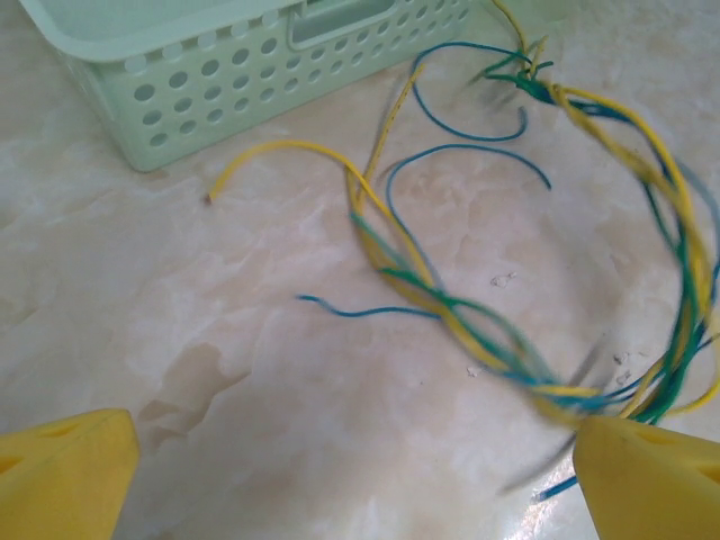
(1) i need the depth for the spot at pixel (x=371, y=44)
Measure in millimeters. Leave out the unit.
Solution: 245
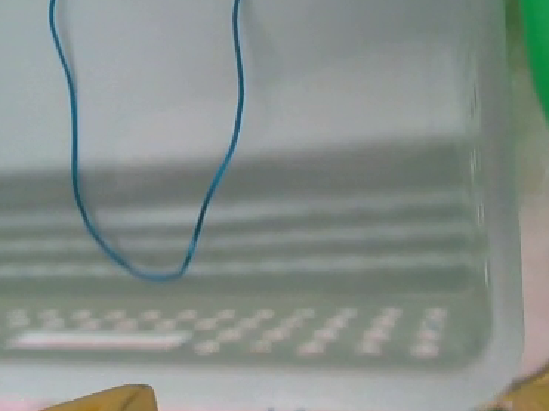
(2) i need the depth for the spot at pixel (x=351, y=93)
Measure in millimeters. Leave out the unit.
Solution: 217
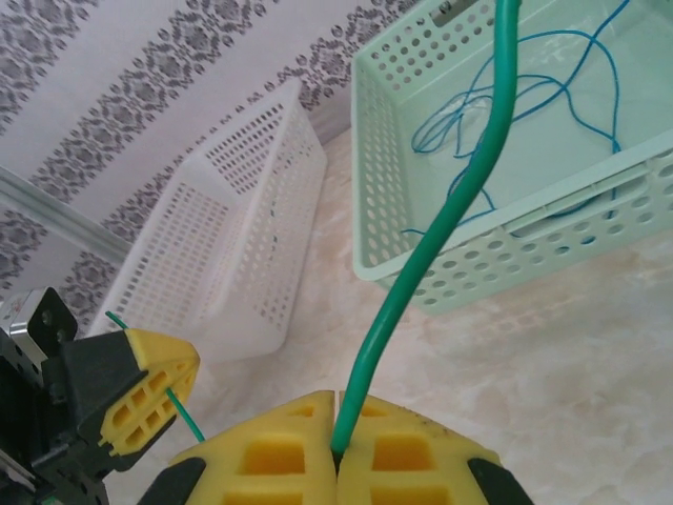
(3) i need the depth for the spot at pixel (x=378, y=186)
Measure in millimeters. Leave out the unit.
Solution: 343
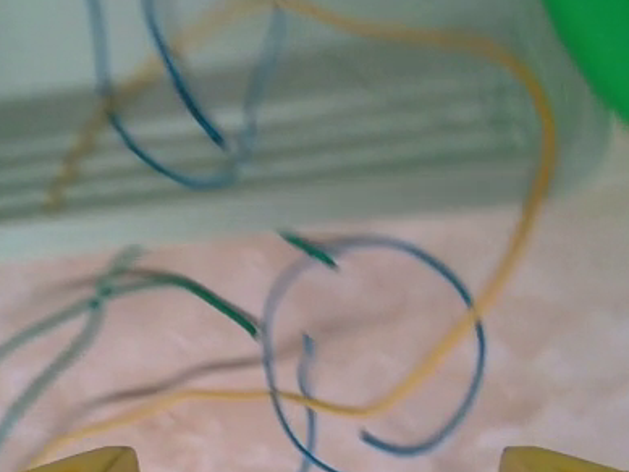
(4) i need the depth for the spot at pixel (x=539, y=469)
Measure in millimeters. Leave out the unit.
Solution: 81
